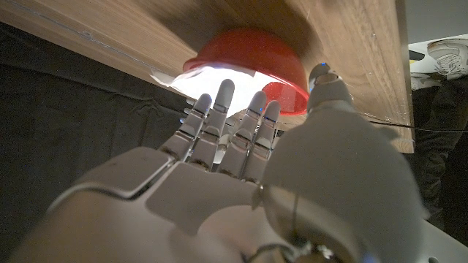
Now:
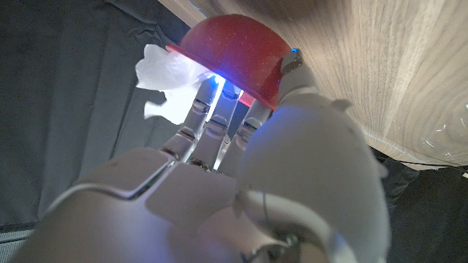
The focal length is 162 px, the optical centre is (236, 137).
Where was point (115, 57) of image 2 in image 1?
[122, 130]
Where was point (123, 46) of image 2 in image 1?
[128, 121]
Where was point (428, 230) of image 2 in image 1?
out of view
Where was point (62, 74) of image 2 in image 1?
[83, 154]
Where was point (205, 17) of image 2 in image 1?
hidden
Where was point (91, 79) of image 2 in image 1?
[105, 152]
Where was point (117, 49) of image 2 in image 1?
[124, 124]
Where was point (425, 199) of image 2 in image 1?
out of view
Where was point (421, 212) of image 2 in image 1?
out of view
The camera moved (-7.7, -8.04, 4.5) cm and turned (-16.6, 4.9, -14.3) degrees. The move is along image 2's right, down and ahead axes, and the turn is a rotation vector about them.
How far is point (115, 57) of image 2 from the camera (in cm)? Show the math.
Match in image 1: (122, 130)
Lens distortion: small, but non-square pixels can throw off triangulation
Estimated depth ≈ 48.9 cm
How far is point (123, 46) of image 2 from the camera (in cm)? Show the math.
Match in image 1: (128, 121)
Lens distortion: small, but non-square pixels can throw off triangulation
Estimated depth ≈ 48.8 cm
